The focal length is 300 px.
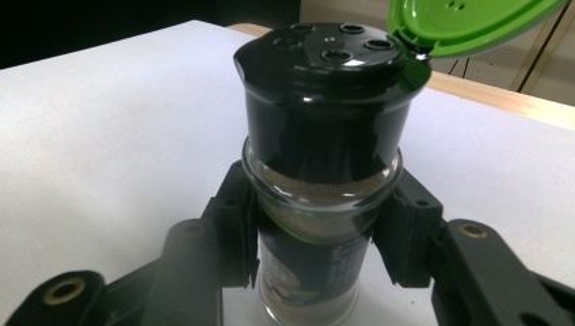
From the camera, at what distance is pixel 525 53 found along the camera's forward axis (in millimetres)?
1084

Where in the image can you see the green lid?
[461,23]

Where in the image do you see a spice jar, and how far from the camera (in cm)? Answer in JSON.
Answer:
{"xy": [319, 204], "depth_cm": 5.9}

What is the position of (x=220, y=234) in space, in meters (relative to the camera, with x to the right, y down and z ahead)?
(-0.016, 0.017, 0.070)

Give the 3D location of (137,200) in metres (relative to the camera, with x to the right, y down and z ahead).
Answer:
(-0.086, 0.022, 0.170)

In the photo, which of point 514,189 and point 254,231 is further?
point 514,189

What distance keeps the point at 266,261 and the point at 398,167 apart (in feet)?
0.144

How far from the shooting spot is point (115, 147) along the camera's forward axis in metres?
0.209

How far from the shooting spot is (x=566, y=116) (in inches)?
11.29

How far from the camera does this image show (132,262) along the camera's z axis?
0.139 metres

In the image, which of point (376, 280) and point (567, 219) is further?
point (567, 219)

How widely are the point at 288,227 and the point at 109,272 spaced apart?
11.4cm

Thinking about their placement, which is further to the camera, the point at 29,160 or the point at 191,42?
the point at 191,42

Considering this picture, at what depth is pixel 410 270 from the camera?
0.073 m

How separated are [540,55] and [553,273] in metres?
1.302

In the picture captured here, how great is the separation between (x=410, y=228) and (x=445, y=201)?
0.385 ft

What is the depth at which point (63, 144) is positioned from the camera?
0.693ft

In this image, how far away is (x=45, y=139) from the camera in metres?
0.216

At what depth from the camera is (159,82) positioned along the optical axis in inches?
11.53
